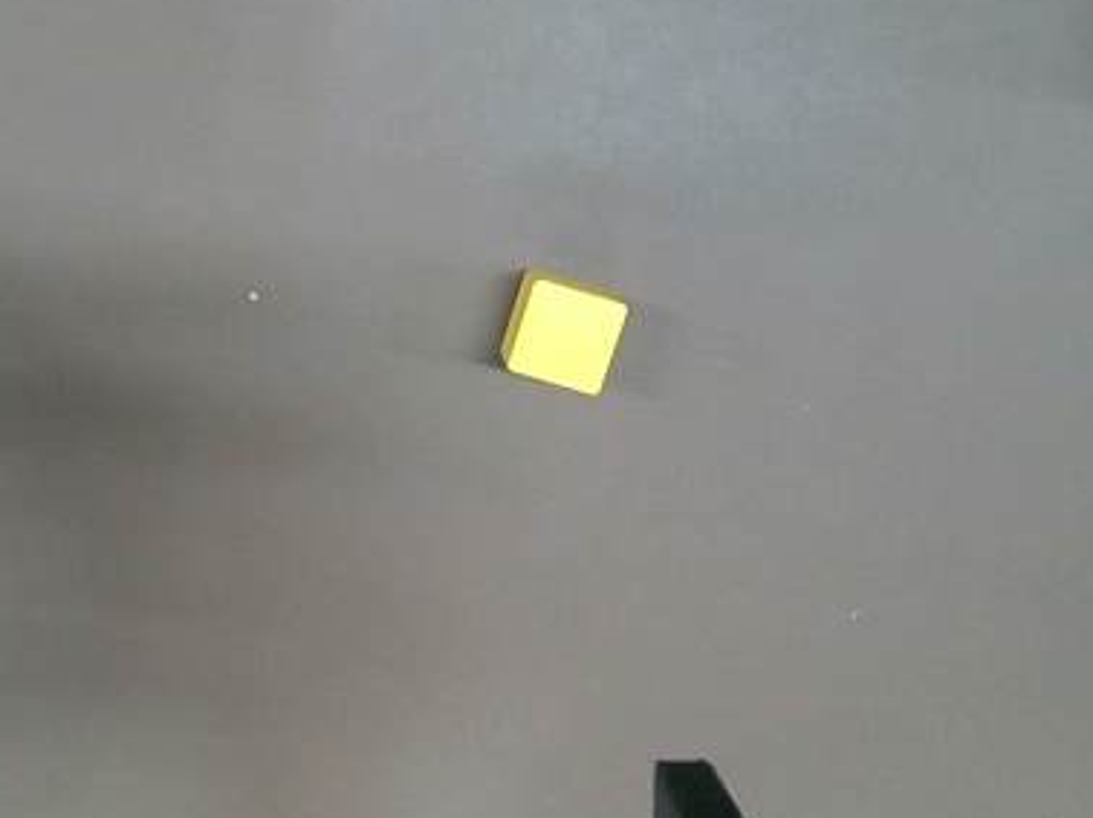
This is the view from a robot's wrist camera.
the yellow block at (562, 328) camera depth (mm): 566
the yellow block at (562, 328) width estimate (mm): 54
